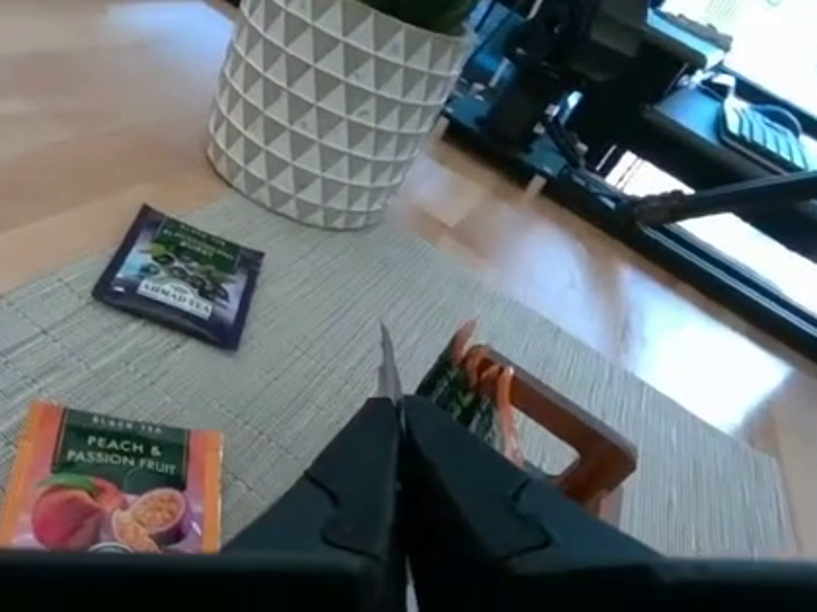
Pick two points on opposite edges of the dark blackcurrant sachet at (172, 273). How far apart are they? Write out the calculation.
Actual size ≈ 6.4 cm
Edges: (117, 251), (249, 305)
Apparent size = √((249 - 117)² + (305 - 251)²) = 143 px
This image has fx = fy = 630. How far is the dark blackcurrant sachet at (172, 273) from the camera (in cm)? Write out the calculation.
Depth = focal length · actual size / apparent size = 630 · 6.4 / 143 = 28.2 cm
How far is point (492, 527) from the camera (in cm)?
6.2
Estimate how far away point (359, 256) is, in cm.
38.0
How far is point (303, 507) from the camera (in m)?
0.066
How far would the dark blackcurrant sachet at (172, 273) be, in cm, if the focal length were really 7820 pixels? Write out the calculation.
Depth = focal length · actual size / apparent size = 7820 · 6.4 / 143 = 350.0 cm
